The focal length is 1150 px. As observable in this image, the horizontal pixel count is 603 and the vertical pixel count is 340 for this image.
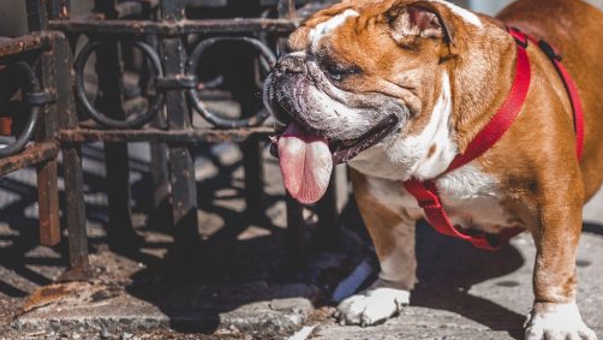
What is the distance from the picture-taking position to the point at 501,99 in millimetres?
3670

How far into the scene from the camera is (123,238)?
482 cm

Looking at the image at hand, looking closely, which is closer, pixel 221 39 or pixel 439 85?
pixel 439 85

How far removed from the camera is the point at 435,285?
14.8 feet

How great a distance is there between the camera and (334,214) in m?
4.75

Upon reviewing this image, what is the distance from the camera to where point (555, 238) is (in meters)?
3.79

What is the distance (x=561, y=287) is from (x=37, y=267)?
82.3 inches

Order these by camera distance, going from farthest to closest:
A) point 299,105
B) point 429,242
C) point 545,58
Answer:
point 429,242
point 545,58
point 299,105

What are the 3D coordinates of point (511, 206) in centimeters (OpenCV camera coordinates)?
(71, 12, 386)

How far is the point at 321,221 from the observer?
4747 mm

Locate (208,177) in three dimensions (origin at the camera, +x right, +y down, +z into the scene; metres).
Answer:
(-0.47, 0.04, 5.83)

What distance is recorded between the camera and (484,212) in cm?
391

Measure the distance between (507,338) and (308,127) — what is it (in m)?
1.08

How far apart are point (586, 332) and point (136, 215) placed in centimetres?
226

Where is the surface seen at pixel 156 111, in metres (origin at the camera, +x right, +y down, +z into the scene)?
(-0.53, -0.22, 4.23)

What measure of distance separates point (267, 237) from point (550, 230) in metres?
1.54

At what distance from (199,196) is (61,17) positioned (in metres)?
1.52

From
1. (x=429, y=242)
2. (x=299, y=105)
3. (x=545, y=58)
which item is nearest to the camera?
(x=299, y=105)

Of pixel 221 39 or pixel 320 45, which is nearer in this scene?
pixel 320 45

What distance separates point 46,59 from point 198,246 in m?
0.93

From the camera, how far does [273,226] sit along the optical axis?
5117mm

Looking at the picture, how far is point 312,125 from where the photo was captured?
342 centimetres
